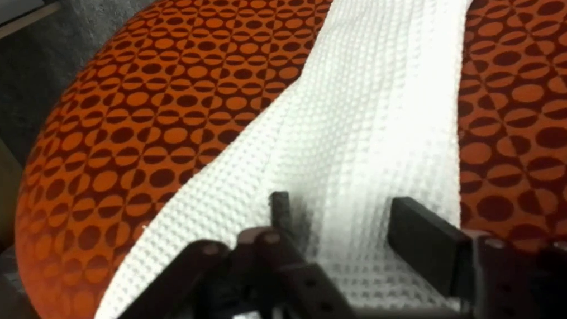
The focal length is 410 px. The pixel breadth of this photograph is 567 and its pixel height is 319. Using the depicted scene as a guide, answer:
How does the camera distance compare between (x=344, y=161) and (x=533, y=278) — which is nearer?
(x=533, y=278)

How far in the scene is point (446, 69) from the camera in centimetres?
20.2

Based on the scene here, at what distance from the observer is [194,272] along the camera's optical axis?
0.347ft

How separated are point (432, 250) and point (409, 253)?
0.02 m

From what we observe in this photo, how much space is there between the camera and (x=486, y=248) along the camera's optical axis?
118 millimetres

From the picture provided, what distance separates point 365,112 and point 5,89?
4.794 ft

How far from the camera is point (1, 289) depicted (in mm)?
1173

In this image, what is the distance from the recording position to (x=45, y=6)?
1026 millimetres

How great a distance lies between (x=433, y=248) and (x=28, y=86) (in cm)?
146.0

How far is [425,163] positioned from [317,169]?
0.150ft

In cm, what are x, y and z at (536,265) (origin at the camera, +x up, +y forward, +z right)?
(-2.9, 11.7, 7.0)

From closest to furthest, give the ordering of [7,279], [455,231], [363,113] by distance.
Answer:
[455,231] < [363,113] < [7,279]

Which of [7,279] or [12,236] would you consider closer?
[7,279]

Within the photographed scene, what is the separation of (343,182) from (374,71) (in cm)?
6.9

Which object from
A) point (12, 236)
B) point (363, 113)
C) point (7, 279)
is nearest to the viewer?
point (363, 113)

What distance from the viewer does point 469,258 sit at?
0.377 feet

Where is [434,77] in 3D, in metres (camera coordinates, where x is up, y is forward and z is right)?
(0.039, 0.200, 0.072)

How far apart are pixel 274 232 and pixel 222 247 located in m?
0.02

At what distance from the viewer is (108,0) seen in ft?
3.57

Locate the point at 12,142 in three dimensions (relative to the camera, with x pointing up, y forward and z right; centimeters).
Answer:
(6.0, 141.7, -96.4)

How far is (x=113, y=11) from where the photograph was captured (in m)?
1.10

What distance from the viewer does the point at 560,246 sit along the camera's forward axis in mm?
123

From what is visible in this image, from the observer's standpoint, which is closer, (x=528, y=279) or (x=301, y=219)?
(x=528, y=279)
